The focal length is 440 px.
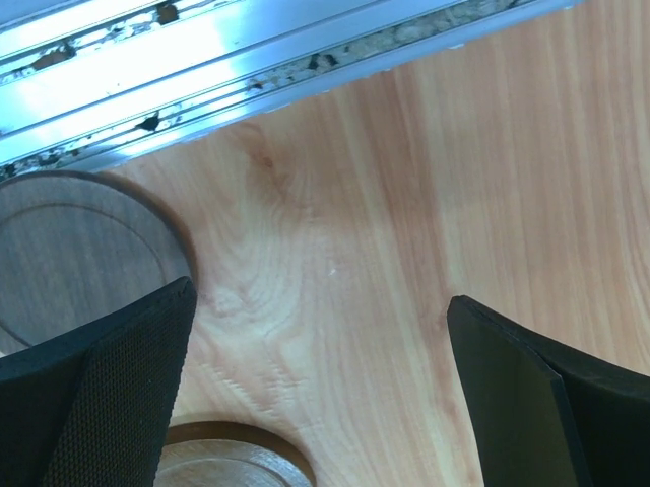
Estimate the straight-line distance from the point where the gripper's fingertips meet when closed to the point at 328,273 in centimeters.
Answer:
3.9

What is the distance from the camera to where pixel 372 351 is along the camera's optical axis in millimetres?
205

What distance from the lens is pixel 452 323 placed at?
0.476 feet

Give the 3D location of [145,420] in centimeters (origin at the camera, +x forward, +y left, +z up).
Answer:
(11.1, 4.6, -4.5)

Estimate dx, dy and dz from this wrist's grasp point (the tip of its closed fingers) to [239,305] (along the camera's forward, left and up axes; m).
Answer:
(0.039, 0.035, -0.007)

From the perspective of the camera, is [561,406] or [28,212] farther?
[28,212]

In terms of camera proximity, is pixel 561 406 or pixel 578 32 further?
pixel 578 32

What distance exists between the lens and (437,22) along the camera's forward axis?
16.6 cm

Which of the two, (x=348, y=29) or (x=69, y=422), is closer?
(x=69, y=422)

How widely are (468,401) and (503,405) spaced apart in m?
0.027

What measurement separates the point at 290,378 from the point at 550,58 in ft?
0.568

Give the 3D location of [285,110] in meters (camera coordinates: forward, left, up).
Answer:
(0.161, 0.014, 0.049)

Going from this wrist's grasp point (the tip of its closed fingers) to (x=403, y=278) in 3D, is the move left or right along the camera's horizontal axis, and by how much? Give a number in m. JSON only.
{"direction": "right", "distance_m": 0.036}

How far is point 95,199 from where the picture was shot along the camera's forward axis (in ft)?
0.532

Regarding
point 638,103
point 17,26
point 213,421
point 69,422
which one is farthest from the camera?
point 213,421

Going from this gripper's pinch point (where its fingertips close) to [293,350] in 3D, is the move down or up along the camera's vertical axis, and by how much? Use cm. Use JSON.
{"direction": "down", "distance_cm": 2.9}

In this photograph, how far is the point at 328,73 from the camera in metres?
0.167

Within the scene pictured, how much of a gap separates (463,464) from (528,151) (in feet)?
0.562

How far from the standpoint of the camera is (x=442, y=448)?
0.234 metres

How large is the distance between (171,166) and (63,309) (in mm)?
75

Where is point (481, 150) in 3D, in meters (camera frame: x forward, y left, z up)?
(0.177, -0.063, 0.037)

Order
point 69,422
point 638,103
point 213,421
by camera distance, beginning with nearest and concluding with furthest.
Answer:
point 69,422 < point 638,103 < point 213,421

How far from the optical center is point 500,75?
0.549ft

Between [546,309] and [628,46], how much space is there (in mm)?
116

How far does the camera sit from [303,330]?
19.6 cm

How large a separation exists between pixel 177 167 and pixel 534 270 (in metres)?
0.161

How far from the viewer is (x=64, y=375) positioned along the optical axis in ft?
0.251
